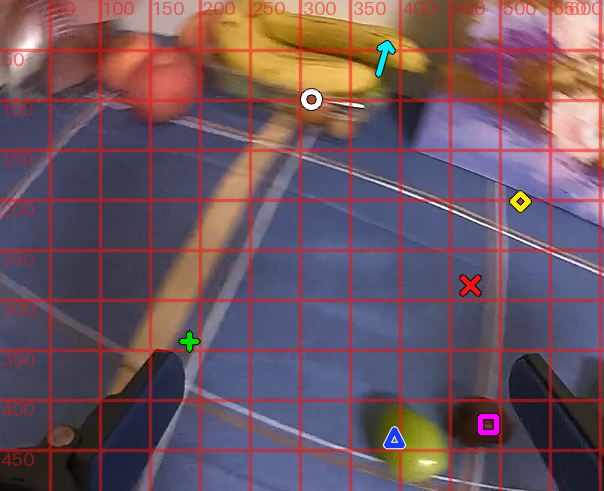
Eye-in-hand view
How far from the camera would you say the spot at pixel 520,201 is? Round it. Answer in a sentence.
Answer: It's 36 cm away.
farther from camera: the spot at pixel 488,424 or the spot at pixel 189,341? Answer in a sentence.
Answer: The spot at pixel 189,341 is further away.
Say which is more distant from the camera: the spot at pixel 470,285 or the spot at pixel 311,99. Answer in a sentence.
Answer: The spot at pixel 311,99, it's more distant.
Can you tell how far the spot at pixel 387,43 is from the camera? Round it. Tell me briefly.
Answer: Depth: 32 cm.
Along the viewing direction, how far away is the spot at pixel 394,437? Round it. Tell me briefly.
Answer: 20 cm or so.
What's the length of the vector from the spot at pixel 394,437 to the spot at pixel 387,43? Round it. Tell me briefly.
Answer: About 32 cm.
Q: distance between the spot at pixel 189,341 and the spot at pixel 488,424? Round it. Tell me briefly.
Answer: About 20 cm apart.
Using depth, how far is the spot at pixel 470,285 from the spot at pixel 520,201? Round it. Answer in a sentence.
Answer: They're about 13 cm apart.
